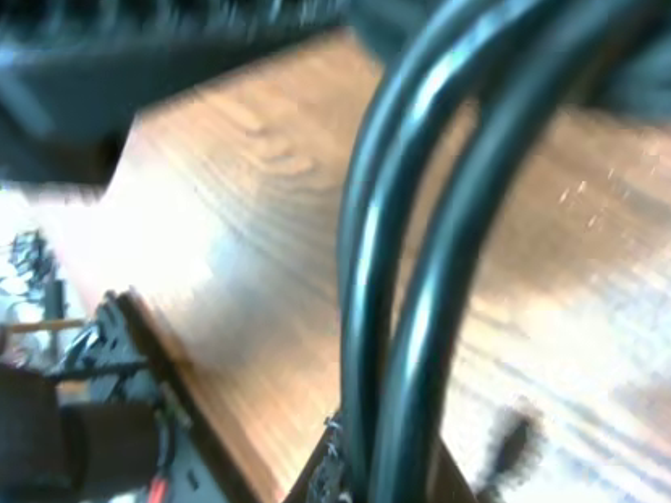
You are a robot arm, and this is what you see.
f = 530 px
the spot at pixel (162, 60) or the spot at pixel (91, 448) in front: the spot at pixel (162, 60)
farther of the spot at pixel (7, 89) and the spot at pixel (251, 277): the spot at pixel (251, 277)
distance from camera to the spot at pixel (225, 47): 0.073 meters
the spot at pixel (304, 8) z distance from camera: 0.070 meters
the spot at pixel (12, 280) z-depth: 2.650 meters
